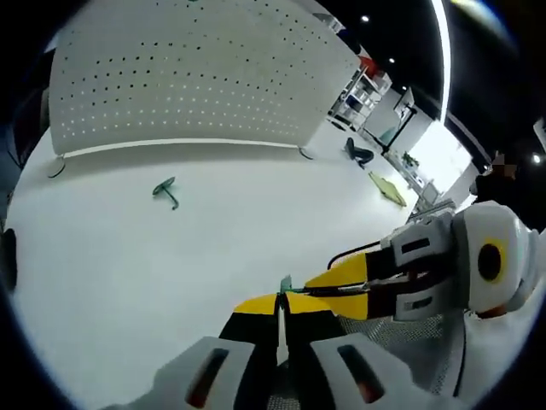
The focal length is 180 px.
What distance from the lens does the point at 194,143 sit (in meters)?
0.350

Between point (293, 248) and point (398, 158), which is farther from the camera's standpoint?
point (398, 158)

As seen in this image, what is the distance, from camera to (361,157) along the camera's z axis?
0.843 meters

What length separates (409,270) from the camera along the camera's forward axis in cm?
10.1

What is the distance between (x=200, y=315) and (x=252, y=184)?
25.0cm

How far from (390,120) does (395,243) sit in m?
5.518

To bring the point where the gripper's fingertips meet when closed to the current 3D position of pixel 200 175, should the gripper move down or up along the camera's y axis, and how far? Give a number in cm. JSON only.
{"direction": "up", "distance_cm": 11.1}

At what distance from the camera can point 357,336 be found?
5.1cm

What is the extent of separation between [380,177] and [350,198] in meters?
0.569

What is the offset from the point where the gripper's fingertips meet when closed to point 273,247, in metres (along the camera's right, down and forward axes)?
(-0.003, 0.007, 0.146)

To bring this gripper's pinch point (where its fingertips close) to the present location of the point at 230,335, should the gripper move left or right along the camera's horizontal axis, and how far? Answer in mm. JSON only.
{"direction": "left", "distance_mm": 17}

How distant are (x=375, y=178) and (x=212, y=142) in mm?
771

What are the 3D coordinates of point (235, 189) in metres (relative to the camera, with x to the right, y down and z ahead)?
(-0.074, -0.036, 0.315)

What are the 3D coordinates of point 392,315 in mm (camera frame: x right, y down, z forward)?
(83, 76, 94)

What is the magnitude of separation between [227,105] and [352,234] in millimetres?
399

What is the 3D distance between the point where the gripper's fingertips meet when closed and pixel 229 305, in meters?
0.100

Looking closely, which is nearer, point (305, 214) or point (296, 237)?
point (296, 237)

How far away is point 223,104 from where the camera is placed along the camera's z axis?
316 millimetres

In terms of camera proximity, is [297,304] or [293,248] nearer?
[297,304]

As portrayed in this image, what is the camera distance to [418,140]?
3.806 metres

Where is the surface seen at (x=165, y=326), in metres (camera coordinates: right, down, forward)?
(-0.117, 0.122, 0.131)

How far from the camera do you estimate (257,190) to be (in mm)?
340

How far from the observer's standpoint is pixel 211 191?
11.24 inches

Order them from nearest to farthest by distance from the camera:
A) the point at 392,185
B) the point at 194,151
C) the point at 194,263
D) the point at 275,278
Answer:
the point at 194,263 < the point at 275,278 < the point at 194,151 < the point at 392,185

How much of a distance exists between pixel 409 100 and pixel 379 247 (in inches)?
81.42

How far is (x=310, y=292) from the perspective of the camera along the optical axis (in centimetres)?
12.4

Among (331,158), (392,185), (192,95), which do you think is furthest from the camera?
(392,185)
